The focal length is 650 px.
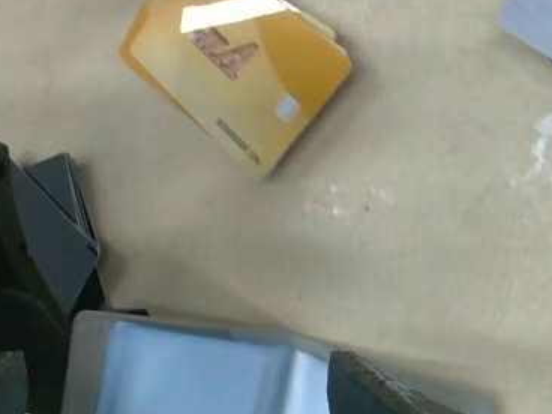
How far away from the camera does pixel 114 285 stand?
0.962 ft

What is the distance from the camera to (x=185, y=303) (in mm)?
276

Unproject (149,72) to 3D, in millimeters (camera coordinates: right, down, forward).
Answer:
(-53, -56, 271)

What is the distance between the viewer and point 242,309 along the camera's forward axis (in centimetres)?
26.4

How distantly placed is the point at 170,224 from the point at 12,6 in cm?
15.0

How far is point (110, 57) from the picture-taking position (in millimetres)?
298

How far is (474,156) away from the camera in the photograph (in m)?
0.228

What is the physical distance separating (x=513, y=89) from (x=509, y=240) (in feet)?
0.159

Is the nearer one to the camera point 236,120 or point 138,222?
point 236,120

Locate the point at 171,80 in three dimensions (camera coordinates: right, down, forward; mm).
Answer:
(-43, -51, 267)

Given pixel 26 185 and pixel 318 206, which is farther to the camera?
pixel 26 185

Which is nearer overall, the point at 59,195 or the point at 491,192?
the point at 491,192

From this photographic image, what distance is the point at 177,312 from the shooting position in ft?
0.910

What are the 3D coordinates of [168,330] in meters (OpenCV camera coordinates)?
(-0.040, 0.046, 0.236)

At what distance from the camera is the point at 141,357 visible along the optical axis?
233 mm

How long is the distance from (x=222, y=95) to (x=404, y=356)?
0.118m

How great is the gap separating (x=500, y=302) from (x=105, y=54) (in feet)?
0.649

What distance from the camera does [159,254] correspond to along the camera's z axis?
0.927 ft

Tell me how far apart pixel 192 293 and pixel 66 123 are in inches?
4.23

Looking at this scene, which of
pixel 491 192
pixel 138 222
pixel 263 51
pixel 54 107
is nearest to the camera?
pixel 491 192

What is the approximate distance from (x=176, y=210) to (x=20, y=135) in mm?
106

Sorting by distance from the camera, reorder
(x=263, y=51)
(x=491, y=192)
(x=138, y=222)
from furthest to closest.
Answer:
(x=138, y=222) → (x=263, y=51) → (x=491, y=192)

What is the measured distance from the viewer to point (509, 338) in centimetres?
22.1
